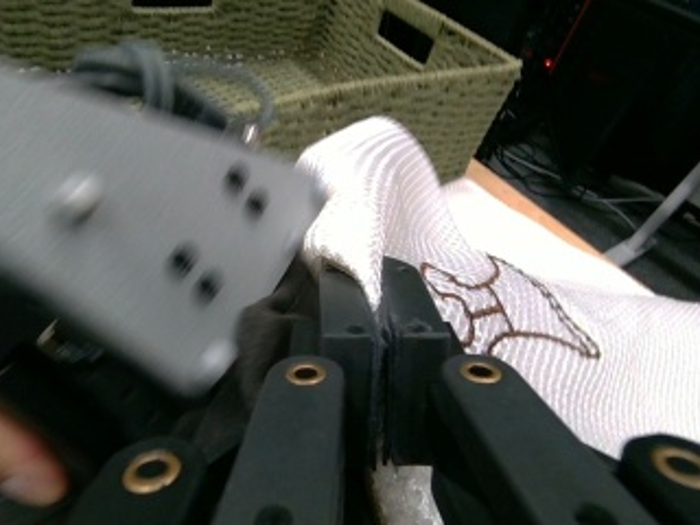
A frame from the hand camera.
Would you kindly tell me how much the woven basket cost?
I'm sorry, but I can't tell the basket's price from this photo.
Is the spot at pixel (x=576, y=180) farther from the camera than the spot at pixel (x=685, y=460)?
Yep.
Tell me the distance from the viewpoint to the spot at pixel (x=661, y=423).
0.258 metres.
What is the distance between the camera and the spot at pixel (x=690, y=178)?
1.440 metres.
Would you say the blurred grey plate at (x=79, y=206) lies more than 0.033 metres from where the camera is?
Yep.
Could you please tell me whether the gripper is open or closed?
The gripper is closed, with its jaws pinching the white fabric.
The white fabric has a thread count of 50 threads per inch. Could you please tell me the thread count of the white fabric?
50 threads per inch
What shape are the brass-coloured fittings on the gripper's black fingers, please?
Round, like rings
